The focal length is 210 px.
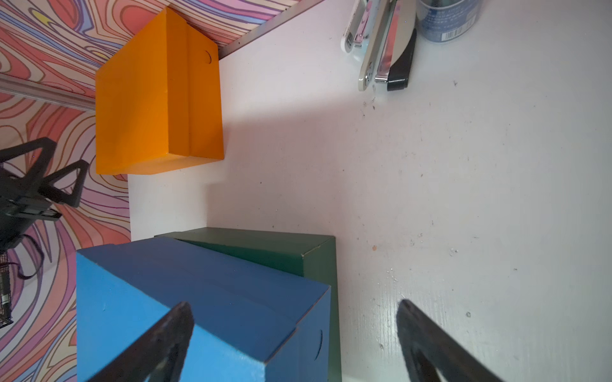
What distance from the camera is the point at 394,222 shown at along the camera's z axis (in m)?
0.306

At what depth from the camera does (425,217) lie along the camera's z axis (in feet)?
0.939

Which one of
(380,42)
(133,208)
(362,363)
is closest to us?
(380,42)

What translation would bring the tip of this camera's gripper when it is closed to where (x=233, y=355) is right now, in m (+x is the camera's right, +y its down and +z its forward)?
(-0.042, 0.048, 0.043)

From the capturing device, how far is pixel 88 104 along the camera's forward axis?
0.683 m

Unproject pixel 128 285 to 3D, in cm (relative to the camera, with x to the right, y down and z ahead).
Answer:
(-17.1, 9.0, 21.8)

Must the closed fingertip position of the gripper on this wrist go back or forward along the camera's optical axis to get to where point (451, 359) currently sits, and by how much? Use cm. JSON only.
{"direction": "back", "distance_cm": 3.1}

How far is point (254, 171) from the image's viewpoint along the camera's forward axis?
0.440 m

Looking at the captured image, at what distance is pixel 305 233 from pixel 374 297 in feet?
0.454

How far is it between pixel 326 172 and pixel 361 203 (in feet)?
0.243

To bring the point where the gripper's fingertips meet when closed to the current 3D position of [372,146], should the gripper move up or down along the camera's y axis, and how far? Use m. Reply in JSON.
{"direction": "up", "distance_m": 0.112}

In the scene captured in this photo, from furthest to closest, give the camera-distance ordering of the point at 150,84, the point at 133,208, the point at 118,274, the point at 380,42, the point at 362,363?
1. the point at 133,208
2. the point at 150,84
3. the point at 362,363
4. the point at 380,42
5. the point at 118,274

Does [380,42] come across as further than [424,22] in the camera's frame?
Yes

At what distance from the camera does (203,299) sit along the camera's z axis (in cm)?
19.2

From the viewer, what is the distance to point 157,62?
404 mm

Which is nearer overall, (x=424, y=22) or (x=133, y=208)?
(x=424, y=22)

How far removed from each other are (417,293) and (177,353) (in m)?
0.304

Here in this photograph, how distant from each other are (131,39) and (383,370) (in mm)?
738

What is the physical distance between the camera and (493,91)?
0.820 feet

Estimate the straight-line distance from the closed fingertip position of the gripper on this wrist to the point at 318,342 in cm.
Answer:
13.5

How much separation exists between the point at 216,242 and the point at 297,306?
19.7 centimetres

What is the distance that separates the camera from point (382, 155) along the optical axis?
313mm

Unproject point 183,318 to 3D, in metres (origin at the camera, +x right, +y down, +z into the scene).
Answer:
(-0.047, 0.049, 0.088)

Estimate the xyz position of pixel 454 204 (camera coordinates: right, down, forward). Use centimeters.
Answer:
(19.9, 1.7, 27.0)

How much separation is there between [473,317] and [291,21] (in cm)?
50.7

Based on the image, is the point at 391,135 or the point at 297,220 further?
the point at 297,220

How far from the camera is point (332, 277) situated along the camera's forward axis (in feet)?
1.090
